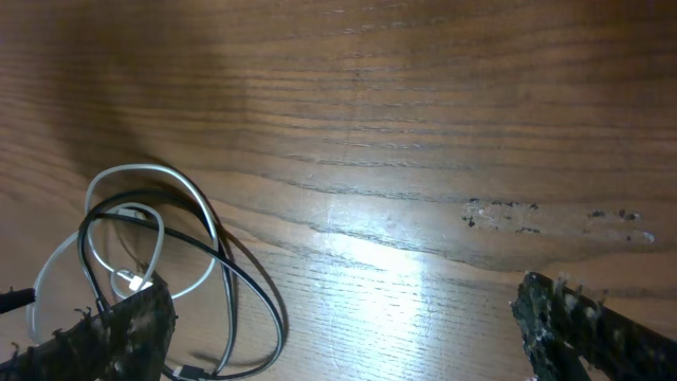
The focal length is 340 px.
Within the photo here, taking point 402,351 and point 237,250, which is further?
point 237,250

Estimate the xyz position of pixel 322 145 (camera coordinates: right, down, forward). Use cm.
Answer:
(-0.7, -2.4, 19.4)

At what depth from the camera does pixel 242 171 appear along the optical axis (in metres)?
0.217

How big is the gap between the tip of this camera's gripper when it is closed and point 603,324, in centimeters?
6.0

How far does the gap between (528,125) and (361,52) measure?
86 mm

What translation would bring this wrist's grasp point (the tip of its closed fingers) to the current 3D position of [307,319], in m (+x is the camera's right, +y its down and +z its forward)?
(-0.019, 0.055, 0.141)

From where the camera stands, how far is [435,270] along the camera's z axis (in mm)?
193

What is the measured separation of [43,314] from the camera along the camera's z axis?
35.8cm

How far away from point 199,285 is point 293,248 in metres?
0.095

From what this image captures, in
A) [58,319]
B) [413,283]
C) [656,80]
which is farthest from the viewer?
[58,319]

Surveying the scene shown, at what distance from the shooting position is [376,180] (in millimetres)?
189

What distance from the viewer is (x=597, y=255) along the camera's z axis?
0.162 metres

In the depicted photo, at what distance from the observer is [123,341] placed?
75 millimetres

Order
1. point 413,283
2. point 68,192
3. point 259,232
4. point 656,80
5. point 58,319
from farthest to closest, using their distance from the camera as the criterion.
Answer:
point 58,319, point 68,192, point 259,232, point 413,283, point 656,80

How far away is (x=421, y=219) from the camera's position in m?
0.187

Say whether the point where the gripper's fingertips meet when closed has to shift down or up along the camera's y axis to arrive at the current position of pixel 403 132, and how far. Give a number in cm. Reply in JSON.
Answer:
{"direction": "up", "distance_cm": 6.4}

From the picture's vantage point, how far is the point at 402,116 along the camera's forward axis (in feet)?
0.572

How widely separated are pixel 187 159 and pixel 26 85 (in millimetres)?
154

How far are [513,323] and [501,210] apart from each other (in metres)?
0.066

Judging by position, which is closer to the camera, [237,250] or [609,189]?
[609,189]

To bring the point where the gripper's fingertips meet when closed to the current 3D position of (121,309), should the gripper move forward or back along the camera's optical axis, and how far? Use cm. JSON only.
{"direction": "back", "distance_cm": 1.9}

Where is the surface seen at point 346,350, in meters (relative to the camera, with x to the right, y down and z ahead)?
(0.008, 0.110, 0.232)

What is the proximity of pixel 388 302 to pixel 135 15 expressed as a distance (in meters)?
0.235

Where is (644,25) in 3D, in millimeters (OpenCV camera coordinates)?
(121, -64, 133)

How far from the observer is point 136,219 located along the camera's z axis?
250 mm

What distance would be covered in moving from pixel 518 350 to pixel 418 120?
0.461ft

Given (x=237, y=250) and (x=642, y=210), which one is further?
(x=237, y=250)
